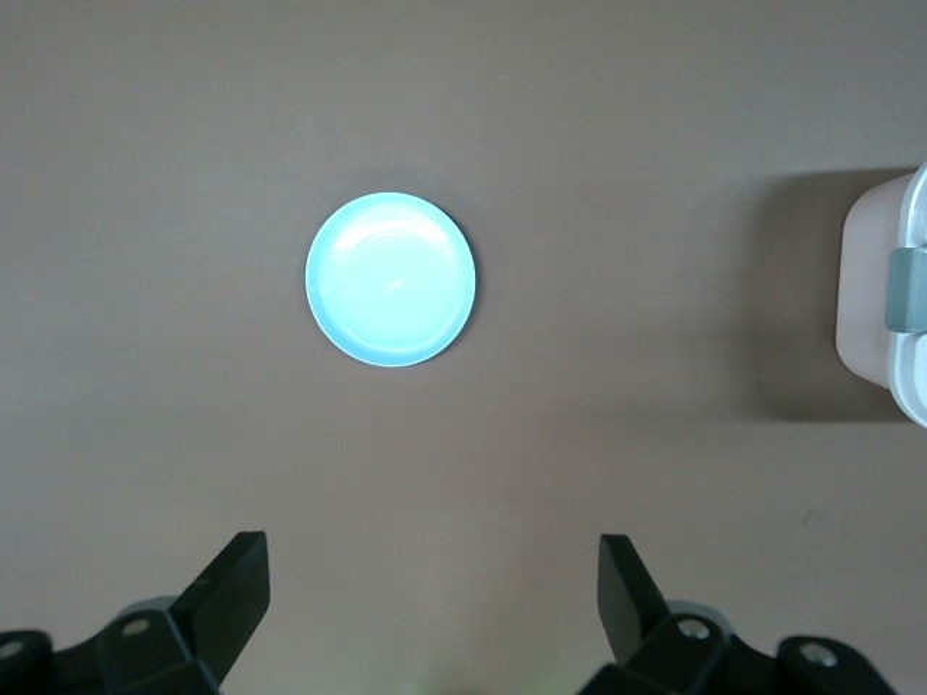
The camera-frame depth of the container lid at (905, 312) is 42 centimetres.
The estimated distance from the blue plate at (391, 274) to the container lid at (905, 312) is 46 centimetres.
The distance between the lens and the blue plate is 61 centimetres.
